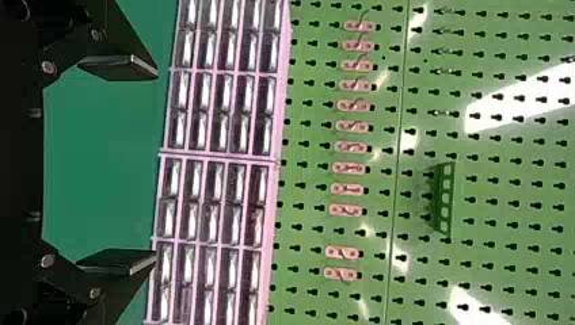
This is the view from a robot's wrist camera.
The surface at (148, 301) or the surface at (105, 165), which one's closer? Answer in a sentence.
Between the surface at (105, 165) and the surface at (148, 301), the one that comes first in depth is the surface at (105, 165).
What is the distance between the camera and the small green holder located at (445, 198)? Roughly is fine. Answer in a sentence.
The camera's distance to the small green holder located at (445, 198) comes out to 0.65 metres.
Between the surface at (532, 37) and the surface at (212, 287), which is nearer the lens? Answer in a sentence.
Looking at the surface at (212, 287) and the surface at (532, 37), the camera sits closer to the surface at (212, 287).
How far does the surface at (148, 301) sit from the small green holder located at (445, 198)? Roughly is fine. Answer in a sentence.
The actual distance between the small green holder located at (445, 198) and the surface at (148, 301) is close to 0.65 metres.
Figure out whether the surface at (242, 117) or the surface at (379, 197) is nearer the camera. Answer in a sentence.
In the comparison between the surface at (379, 197) and the surface at (242, 117), the closer to the camera is the surface at (242, 117).
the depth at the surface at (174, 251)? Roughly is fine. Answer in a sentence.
From the lens, the surface at (174, 251) is about 0.55 metres away.
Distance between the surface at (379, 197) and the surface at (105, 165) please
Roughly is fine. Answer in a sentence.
Between the surface at (379, 197) and the surface at (105, 165), the distance is 0.56 metres.
